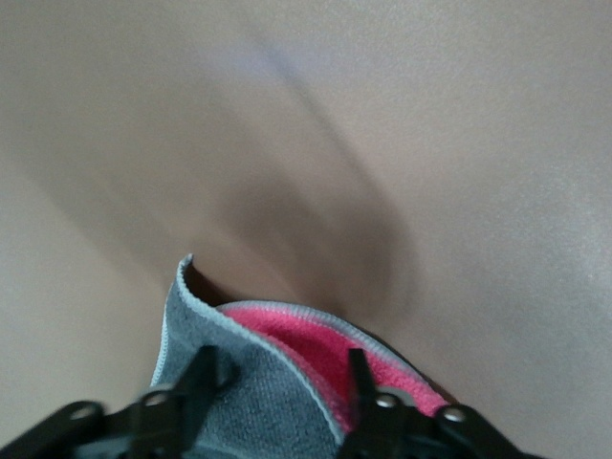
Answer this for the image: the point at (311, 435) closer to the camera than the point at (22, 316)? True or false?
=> true
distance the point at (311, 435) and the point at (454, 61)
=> 143 millimeters
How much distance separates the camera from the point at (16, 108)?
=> 168 millimeters
